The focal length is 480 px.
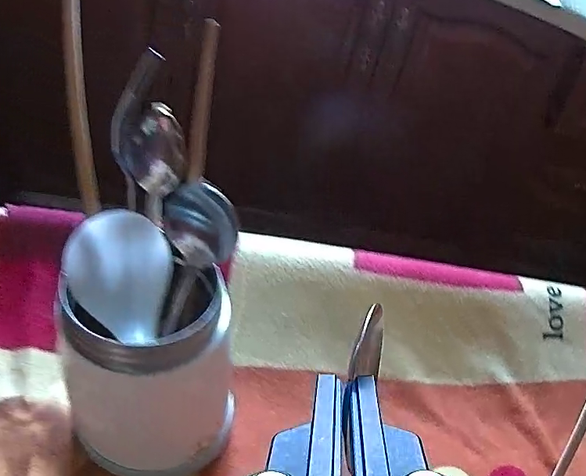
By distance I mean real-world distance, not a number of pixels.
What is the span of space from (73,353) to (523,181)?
1.077 m

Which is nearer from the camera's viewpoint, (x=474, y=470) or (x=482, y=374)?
(x=474, y=470)

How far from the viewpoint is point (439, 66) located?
90.7cm

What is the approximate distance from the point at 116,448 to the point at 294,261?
19.4cm

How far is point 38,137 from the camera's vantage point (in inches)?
40.57

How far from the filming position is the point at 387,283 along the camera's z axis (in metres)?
0.377

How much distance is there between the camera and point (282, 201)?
1.140 meters

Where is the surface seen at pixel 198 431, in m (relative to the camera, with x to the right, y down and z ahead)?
(-0.053, 0.104, 0.245)

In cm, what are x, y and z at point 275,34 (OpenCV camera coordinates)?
(-4.0, -40.1, 89.4)

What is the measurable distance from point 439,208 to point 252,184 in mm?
445

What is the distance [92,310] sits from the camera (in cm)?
22.2

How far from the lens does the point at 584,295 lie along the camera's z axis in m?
0.409

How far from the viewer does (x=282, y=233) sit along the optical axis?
119.9 cm

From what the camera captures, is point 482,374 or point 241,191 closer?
point 482,374

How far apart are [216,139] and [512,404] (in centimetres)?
85.4

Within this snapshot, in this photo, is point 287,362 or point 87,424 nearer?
point 87,424

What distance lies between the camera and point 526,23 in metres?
0.824

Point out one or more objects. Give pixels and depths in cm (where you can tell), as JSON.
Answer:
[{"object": "white spoon", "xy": [120, 274], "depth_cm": 22.8}, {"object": "metal spoon", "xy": [366, 344]}, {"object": "white utensil holder", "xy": [149, 384], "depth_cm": 20.5}]
